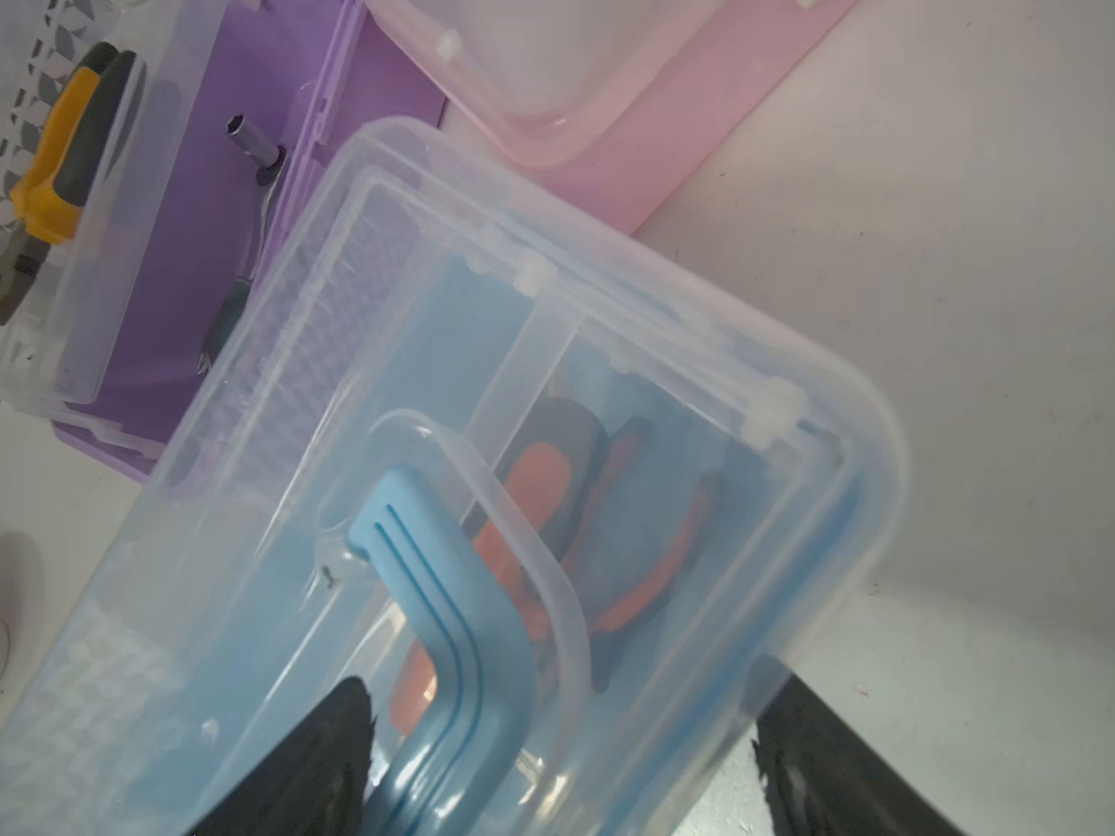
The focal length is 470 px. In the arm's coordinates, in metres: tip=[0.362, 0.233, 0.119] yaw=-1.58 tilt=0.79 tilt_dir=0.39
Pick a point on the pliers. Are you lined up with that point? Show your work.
Pliers: at (48, 196)
Where the gripper would land if lowered straight down: (623, 627)
Error right in the picture: about -0.288 m
Error up in the picture: about 0.202 m
Picture right, in the arm's axes = (cos(yaw), sin(yaw)) = (cos(-1.58), sin(-1.58)) = (-0.009, -1.000)
Picture up, in the arm's axes = (-sin(yaw), cos(yaw)) = (1.000, -0.009)
Move = error right * picture right + error up * picture up = -0.288 * (-0.009, -1.000) + 0.202 * (1.000, -0.009) = (0.205, 0.286) m
Goal = tip + move = (0.362, 0.233) + (0.205, 0.286) = (0.567, 0.519) m
Length of the move = sqrt(0.205^2 + 0.286^2) = 0.352 m
Lined up (within 0.02 m)? 0.352 >= 0.02, so no
